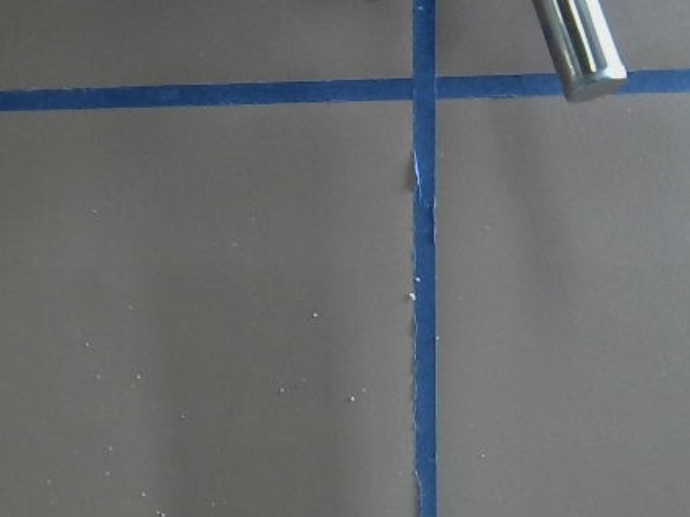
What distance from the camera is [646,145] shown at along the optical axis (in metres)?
0.334

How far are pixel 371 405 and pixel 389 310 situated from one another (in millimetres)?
45

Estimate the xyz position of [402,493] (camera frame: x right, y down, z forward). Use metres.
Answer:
(0.027, 0.110, 0.355)

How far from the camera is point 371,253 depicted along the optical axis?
35.0cm

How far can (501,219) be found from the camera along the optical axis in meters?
0.343

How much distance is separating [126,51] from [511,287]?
0.696 ft

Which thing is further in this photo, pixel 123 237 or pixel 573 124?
pixel 123 237

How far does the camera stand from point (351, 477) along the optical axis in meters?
0.357

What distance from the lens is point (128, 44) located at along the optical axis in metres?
0.357

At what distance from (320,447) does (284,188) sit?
124 millimetres

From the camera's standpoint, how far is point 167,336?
0.364 meters

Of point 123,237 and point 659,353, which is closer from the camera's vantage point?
point 659,353

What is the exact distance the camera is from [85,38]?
36.0cm

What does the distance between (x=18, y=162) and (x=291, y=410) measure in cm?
17.9

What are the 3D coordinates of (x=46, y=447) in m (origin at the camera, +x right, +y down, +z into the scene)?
(-0.147, 0.093, 0.374)

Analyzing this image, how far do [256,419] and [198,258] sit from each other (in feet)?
0.269

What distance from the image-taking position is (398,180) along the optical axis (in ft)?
1.137

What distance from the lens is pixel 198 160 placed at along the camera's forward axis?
0.357 m

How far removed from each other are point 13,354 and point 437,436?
0.210m

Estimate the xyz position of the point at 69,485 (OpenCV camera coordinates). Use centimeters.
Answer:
(-13.6, 11.2, 37.4)

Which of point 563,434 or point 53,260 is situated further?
point 53,260
